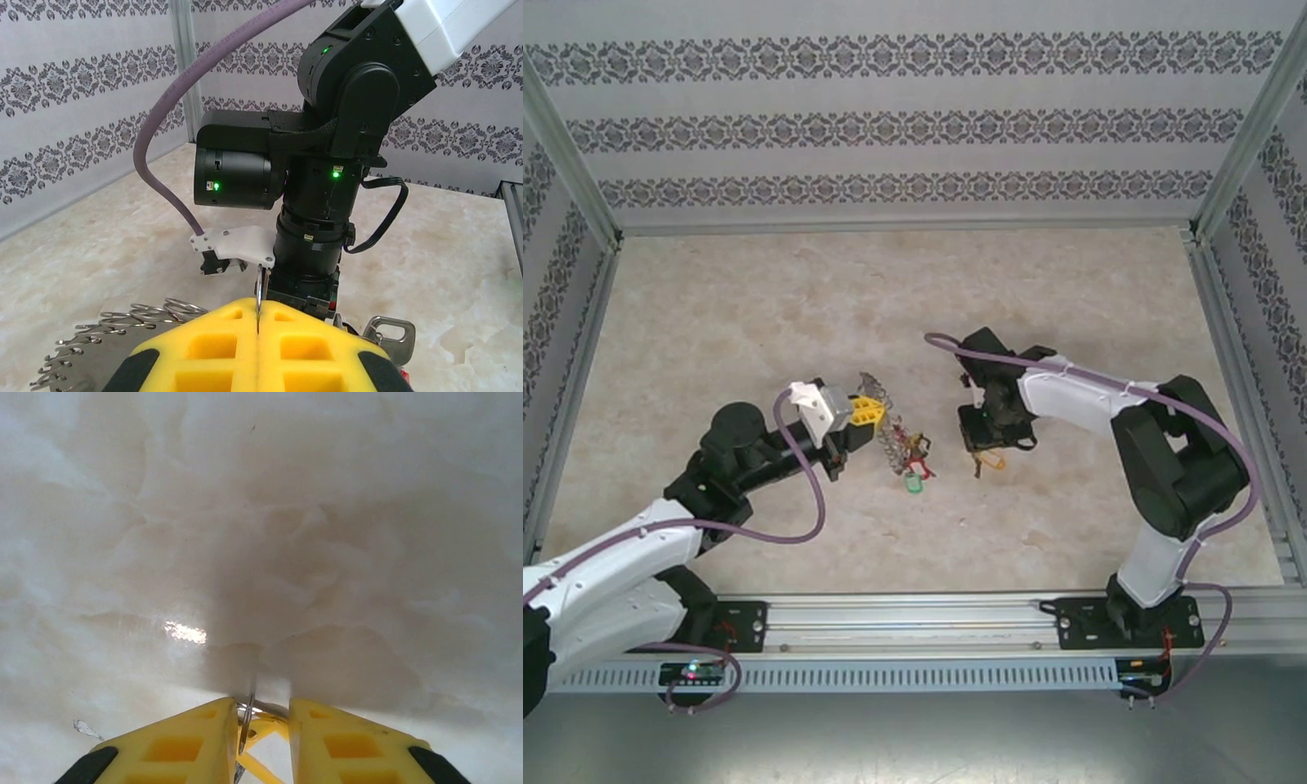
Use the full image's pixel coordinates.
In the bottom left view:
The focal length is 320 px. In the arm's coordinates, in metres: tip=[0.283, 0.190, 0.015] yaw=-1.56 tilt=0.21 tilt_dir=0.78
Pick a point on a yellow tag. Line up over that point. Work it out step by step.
Yellow tag: at (255, 731)
Where the gripper would land: (267, 696)
Gap right in the image ≈ -0.004 m
Gap up in the image ≈ -0.013 m
Image right, in the arm's axes = (cos(yaw), sin(yaw)) = (cos(-1.56), sin(-1.56)) = (0.011, -1.000)
Image up, in the arm's axes = (-sin(yaw), cos(yaw)) = (1.000, 0.011)
Move = gap right * image right + gap up * image up = -0.004 * (0.011, -1.000) + (-0.013) * (1.000, 0.011) = (-0.013, 0.004) m
Target = tip + move = (0.283, 0.190) + (-0.013, 0.004) = (0.270, 0.194) m
Length of the move = sqrt((-0.013)^2 + 0.004^2) = 0.014 m
Already lined up (within 0.02 m)? 0.014 < 0.02, so yes
